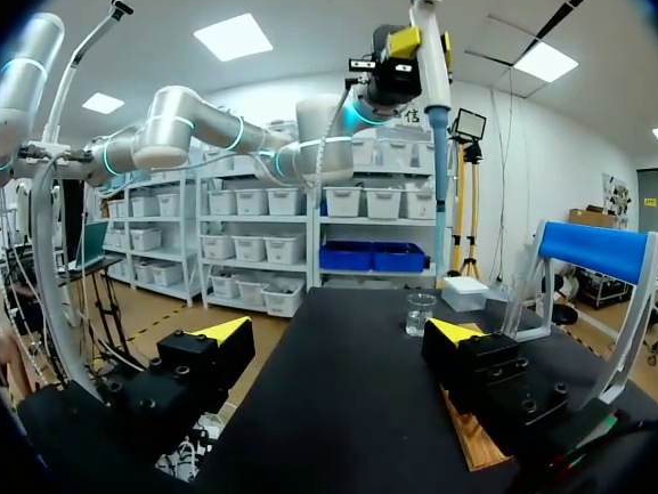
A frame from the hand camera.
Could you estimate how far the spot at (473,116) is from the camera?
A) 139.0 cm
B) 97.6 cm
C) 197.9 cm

A)

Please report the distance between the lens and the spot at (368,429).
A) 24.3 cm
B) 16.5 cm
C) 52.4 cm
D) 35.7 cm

A)

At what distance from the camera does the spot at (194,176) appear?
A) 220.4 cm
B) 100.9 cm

A)

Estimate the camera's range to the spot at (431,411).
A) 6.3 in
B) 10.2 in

B)

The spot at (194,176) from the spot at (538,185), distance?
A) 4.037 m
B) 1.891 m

A)

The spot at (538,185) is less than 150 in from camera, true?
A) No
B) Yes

B)

